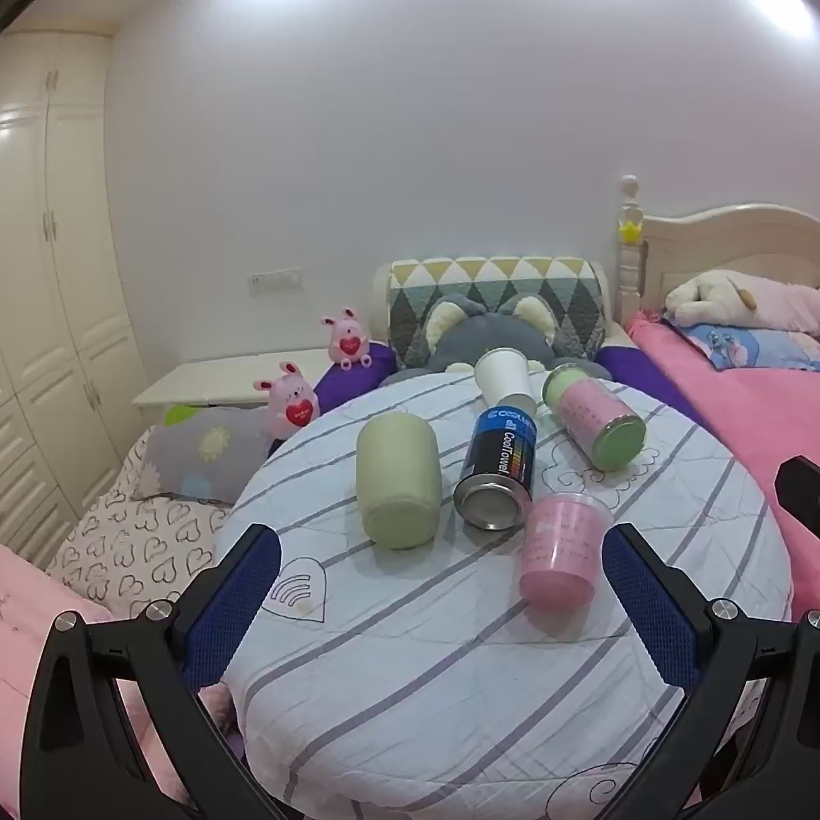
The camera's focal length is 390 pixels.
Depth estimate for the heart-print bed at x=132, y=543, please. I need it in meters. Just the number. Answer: 0.811
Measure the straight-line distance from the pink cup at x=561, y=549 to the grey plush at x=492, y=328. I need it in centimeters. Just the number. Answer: 84.2
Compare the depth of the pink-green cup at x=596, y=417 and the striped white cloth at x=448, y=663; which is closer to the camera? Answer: striped white cloth
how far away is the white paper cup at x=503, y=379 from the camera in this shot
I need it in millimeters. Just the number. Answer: 444
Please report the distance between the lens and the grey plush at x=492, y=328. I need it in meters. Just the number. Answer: 1.007
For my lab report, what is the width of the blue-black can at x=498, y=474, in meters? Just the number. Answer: 0.058
